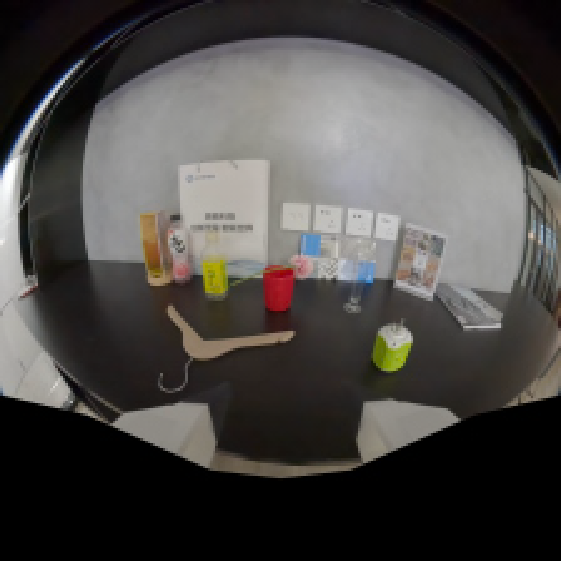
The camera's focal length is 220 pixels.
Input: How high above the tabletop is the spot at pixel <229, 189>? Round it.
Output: roughly 11 inches
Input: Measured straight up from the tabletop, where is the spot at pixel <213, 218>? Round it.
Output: roughly 7 inches
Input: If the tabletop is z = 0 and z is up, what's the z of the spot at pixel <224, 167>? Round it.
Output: roughly 13 inches
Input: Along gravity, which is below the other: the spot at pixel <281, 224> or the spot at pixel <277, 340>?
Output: the spot at pixel <277, 340>
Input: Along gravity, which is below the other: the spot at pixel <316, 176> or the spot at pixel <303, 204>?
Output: the spot at pixel <303, 204>
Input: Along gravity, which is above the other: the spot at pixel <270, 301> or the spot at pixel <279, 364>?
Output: the spot at pixel <270, 301>
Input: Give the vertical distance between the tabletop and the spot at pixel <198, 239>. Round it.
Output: roughly 5 inches
